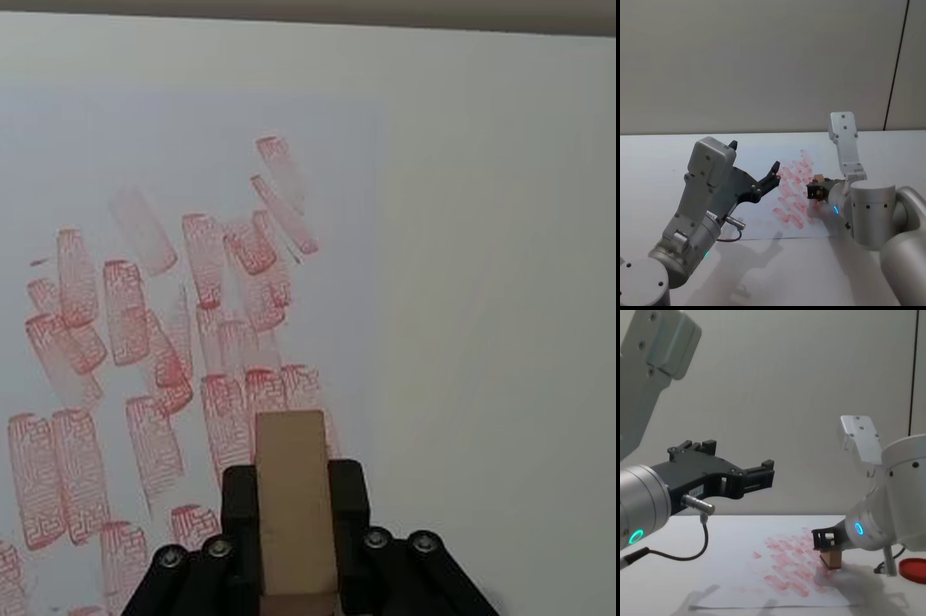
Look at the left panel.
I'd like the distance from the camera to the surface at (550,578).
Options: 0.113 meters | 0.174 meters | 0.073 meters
0.174 meters
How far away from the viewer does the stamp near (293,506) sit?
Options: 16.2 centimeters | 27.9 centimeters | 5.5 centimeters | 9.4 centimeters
16.2 centimeters
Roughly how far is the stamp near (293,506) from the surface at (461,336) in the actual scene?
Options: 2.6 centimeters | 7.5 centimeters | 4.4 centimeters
7.5 centimeters
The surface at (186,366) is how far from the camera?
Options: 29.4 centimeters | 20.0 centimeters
20.0 centimeters
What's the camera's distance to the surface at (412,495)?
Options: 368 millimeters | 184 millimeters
184 millimeters
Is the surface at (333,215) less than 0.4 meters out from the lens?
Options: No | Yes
Yes
